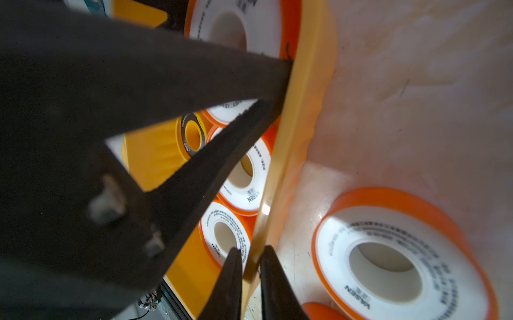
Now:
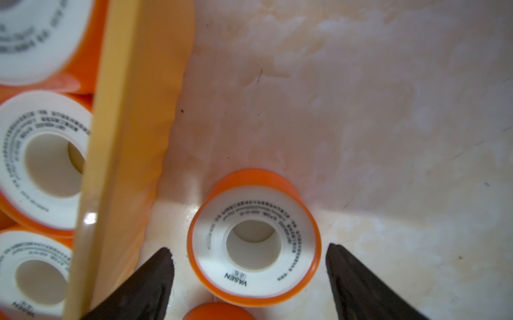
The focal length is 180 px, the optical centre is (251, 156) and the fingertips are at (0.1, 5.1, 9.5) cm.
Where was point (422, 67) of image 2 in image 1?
out of view
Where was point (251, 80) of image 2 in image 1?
[392, 93]
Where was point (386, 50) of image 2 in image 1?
out of view
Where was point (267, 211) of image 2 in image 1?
[404, 241]
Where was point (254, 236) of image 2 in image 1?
[384, 262]
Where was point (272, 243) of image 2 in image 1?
[408, 278]
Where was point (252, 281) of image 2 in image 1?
[376, 307]
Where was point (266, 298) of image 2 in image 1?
out of view
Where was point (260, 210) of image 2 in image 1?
[394, 237]
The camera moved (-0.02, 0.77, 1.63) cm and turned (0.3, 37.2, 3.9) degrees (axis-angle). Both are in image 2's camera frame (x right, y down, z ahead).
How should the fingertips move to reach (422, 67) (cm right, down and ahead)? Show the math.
Same point in image 1: out of view, so can't triangulate
Depth by eye ≈ 9.9 cm
Right of the camera ≈ 9.5 cm
Down from the camera ≈ -4.5 cm
Offset = (right, down, depth) - fingertips = (9.5, -4.5, 9.9) - (0.1, 5.1, 9.5) = (9.4, -9.6, 0.4) cm
Would the fingertips close on that exact spot? no
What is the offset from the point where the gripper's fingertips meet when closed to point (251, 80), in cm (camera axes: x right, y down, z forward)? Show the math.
Same point in image 1: (392, 93)
Lens distortion: small
With the camera's turn undone = (392, 93) rotated by (-0.3, -37.2, -3.9) degrees = (250, 103)
Shift in y = 103 - 80 = 23 px
Pixels from centre = 103 - 156 = -53 px
Depth = (focal length * move down - pixels from centre * move ahead) / shift = (180 * 0.77 - (-53) * 1.63) / 23 = (138.6 - (-86.39)) / 23 = 224.99 / 23 = 9.8 cm
Right of the camera ≈ 0.0 cm
Down from the camera ≈ -3.8 cm
Offset = (right, down, depth) - fingertips = (0.0, -3.8, 9.8) - (0.1, 5.1, 9.5) = (-0.1, -8.9, 0.3) cm
Would the fingertips close on that exact spot? no
